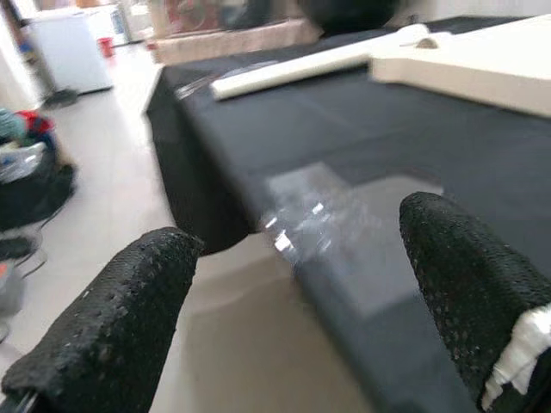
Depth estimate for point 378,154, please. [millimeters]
about 308mm

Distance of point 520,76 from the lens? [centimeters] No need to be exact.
about 36cm

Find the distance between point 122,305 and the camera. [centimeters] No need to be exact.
about 7cm

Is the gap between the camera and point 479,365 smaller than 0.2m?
yes

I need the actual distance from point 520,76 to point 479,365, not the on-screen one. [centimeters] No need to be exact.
about 40cm

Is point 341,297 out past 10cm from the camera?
yes

